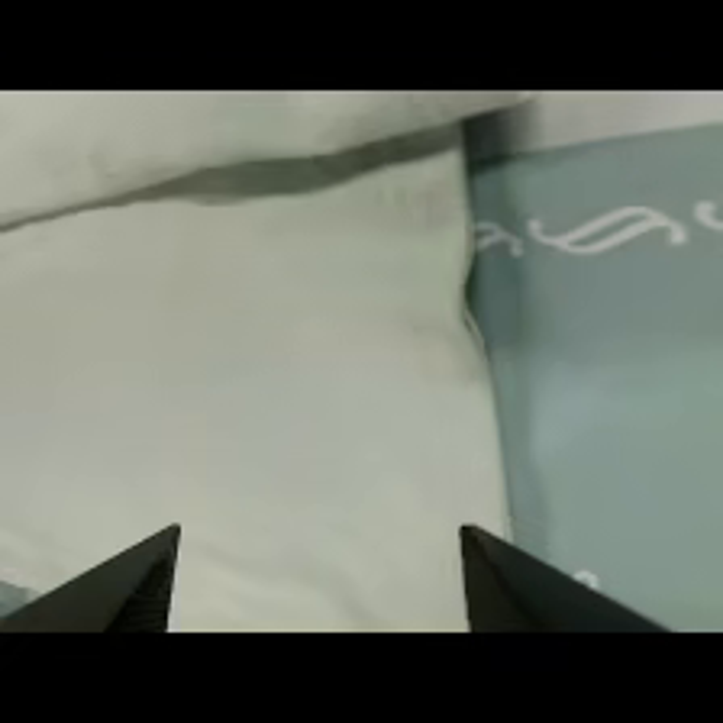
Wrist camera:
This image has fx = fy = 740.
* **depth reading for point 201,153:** 9 inches
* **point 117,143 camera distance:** 10 inches
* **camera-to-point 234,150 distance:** 8 inches
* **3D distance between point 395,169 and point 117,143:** 4 inches
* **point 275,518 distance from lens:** 11 inches
